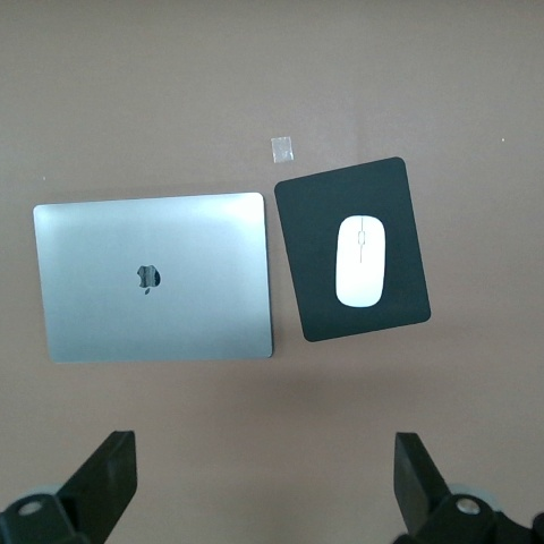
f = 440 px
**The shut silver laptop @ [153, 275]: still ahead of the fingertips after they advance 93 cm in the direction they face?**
No

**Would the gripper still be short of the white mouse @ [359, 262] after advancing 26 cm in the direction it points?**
Yes

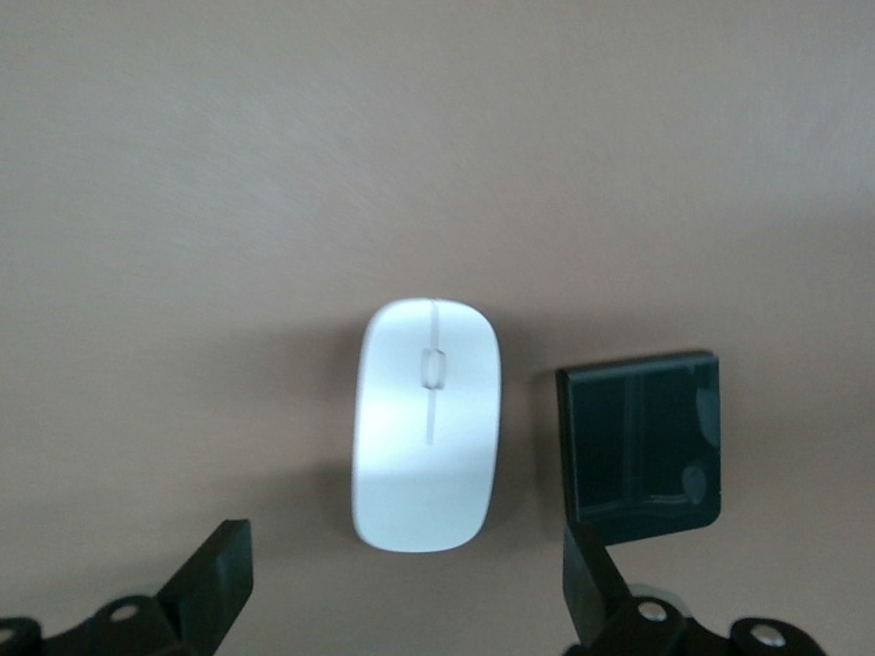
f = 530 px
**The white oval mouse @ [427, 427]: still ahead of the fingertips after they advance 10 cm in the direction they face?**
No

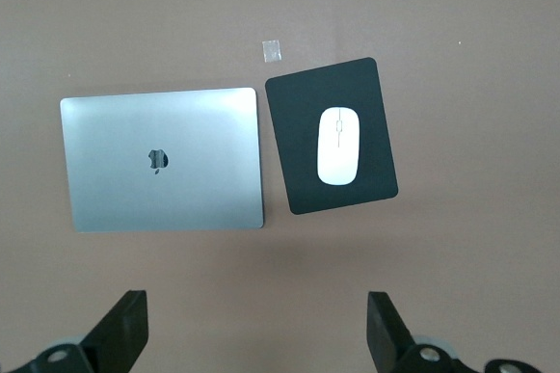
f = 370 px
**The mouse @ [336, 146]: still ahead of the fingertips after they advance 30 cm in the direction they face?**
Yes

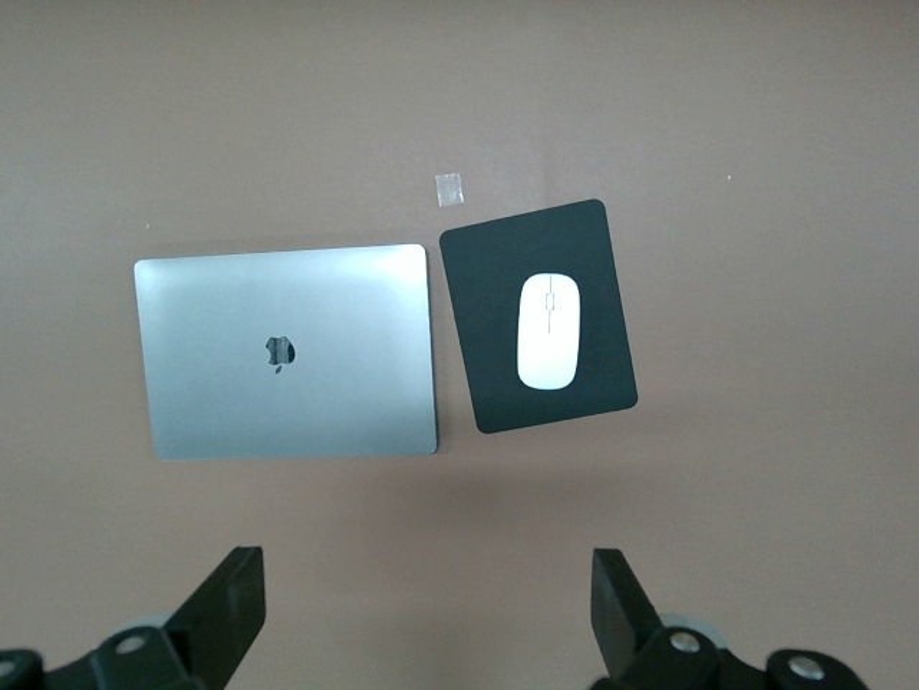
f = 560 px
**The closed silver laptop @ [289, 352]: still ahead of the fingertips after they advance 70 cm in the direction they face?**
No

